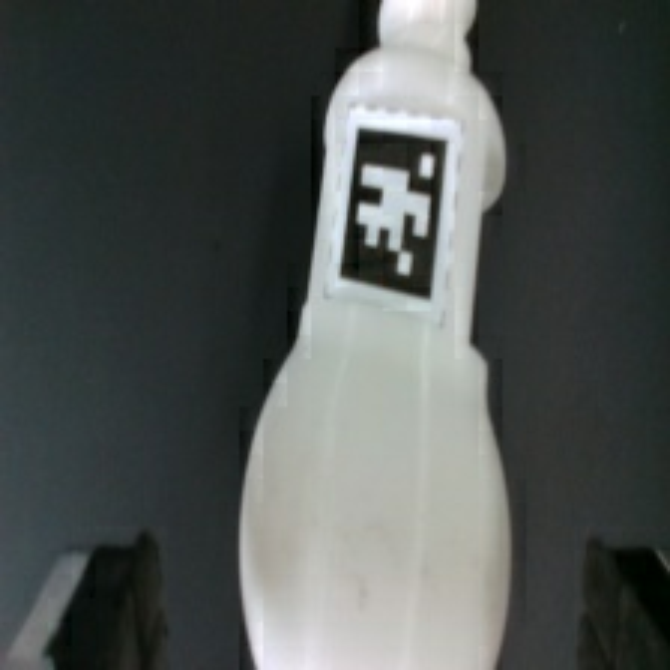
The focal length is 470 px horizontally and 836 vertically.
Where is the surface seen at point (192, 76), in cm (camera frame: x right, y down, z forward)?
(-4.5, -4.3, 14.4)

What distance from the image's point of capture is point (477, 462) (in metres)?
0.087

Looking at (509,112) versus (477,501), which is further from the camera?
(509,112)

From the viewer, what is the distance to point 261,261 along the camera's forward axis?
142 millimetres

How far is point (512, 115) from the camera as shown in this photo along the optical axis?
14.4 centimetres

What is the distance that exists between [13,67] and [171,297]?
6.3 centimetres

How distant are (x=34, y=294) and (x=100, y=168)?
0.028 metres

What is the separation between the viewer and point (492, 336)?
141 millimetres

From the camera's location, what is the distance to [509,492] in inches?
5.49

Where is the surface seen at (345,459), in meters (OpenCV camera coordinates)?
(0.001, 0.013, 0.084)

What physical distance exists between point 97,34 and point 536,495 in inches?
6.02

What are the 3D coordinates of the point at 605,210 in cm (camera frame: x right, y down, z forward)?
(8.0, -2.0, 14.3)

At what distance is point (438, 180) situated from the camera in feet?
0.317

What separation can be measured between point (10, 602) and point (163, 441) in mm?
51

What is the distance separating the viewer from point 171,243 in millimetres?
142

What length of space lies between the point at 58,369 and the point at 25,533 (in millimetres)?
28

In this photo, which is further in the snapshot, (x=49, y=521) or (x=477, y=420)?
(x=49, y=521)

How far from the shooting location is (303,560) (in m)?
0.081

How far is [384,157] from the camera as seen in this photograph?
0.100m

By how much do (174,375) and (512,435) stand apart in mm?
101

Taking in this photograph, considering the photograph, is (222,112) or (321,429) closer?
(321,429)
